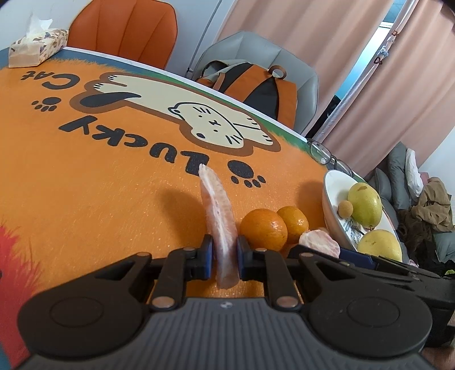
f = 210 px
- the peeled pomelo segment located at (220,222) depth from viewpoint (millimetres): 138
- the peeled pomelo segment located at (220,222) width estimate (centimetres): 1.9
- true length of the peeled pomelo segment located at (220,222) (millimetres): 85
